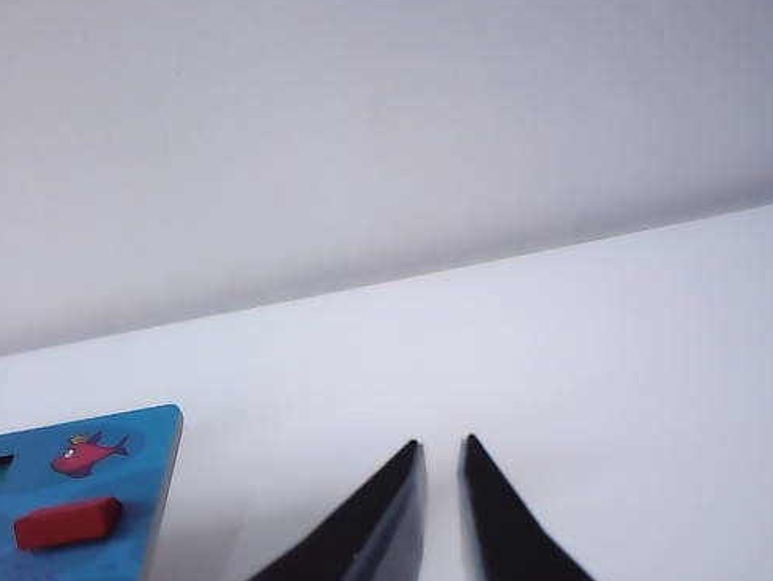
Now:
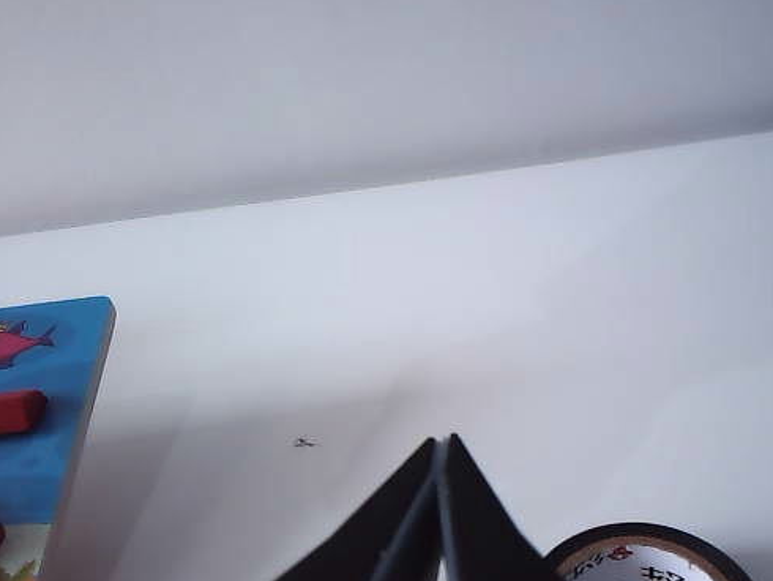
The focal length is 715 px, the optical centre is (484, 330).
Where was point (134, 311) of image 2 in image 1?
[199, 413]
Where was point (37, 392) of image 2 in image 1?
[112, 499]
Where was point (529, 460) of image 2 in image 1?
[576, 543]
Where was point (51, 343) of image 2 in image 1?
[125, 451]
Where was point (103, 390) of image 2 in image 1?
[172, 492]
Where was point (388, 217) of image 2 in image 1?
[428, 306]
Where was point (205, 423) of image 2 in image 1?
[265, 519]
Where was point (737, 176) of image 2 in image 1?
[764, 246]
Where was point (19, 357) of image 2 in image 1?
[96, 466]
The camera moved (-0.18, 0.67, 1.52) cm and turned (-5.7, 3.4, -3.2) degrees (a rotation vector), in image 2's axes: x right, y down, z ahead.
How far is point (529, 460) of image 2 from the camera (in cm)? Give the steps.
Match in image 1: (576, 543)
Lens distortion: small
Without the rotation = (576, 543) rotated by (5.7, -3.4, 3.2) degrees = (522, 470)
Parallax in y = 470 − 460 = 10 px
Pixels from centre = 470 − 330 = 140 px
Depth = (focal length × move down − pixels from centre × move ahead) ÷ parallax = (715 × 0.67 − 140 × 1.52) ÷ 10 = (479.05 − 212.8) ÷ 10 = 266.25 ÷ 10 = 26.6 cm
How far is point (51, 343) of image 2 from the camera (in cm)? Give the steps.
Match in image 1: (125, 451)
Lens distortion: small
Without the rotation = (125, 451) rotated by (5.7, -3.4, 3.2) degrees = (70, 360)
Parallax in x = 70 − 51 = 19 px
Pixels from centre = 70 − 484 = -414 px
Depth = (focal length × move right − pixels from centre × move ahead) ÷ parallax = (715 × (-0.18) − (-414) × 1.52) ÷ 19 = (-128.7 − (-629.28)) ÷ 19 = 500.58 ÷ 19 = 26.3 cm
